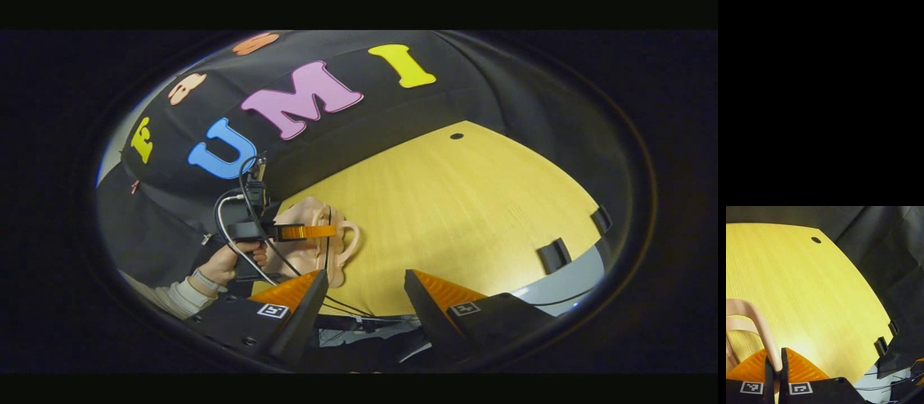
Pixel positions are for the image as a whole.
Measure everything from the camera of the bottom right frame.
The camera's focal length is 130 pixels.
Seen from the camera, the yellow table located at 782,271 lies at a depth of 0.33 m.
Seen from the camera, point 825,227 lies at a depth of 0.62 m.
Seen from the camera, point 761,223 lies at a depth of 0.38 m.
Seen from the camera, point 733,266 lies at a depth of 0.25 m.
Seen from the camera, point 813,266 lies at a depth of 0.42 m.
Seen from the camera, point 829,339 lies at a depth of 0.32 m.
